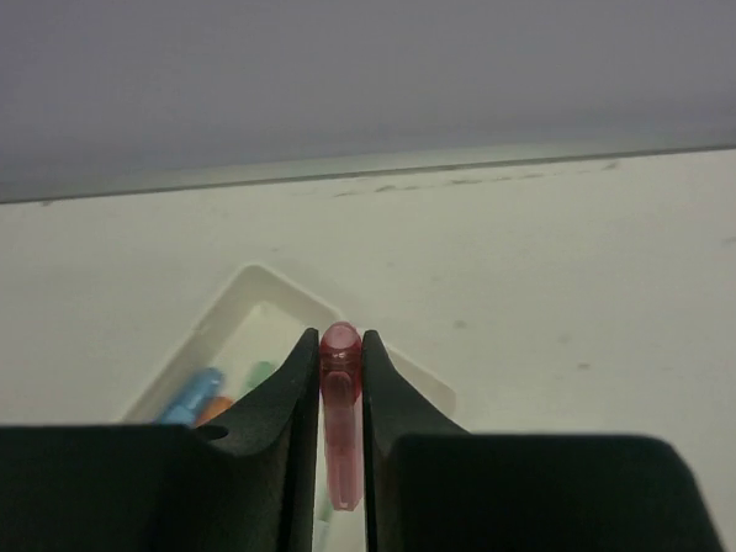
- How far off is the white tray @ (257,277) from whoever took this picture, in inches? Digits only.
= 14.9
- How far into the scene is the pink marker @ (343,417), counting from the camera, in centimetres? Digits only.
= 13.9
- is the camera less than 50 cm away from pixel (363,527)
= Yes.
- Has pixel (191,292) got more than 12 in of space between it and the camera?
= Yes.
